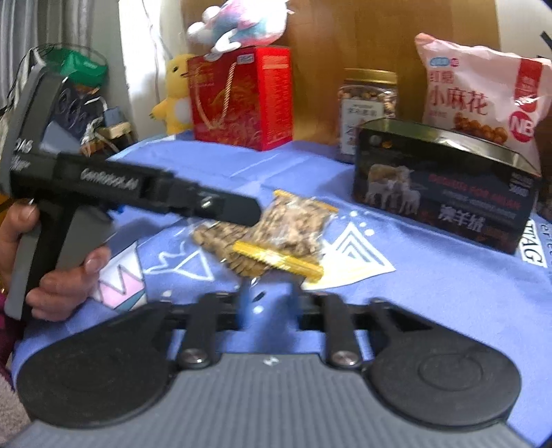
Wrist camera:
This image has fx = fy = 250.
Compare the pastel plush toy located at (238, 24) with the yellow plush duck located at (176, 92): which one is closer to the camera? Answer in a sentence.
Of the pastel plush toy located at (238, 24) and the yellow plush duck located at (176, 92), nearest the camera position is the pastel plush toy.
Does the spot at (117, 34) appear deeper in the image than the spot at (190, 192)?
yes
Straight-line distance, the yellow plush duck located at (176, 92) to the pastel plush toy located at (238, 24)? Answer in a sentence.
The real-world distance between the yellow plush duck located at (176, 92) and the pastel plush toy located at (238, 24) is approximately 25.3 centimeters.
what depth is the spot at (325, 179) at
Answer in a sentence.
The distance from the camera to the spot at (325, 179) is 31.8 centimeters.
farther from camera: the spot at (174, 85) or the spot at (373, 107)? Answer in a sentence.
Of the pair the spot at (174, 85) and the spot at (373, 107), the one farther out is the spot at (174, 85).
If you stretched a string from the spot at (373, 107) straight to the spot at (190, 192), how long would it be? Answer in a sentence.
The real-world distance between the spot at (373, 107) and the spot at (190, 192) is approximately 31.4 centimeters.
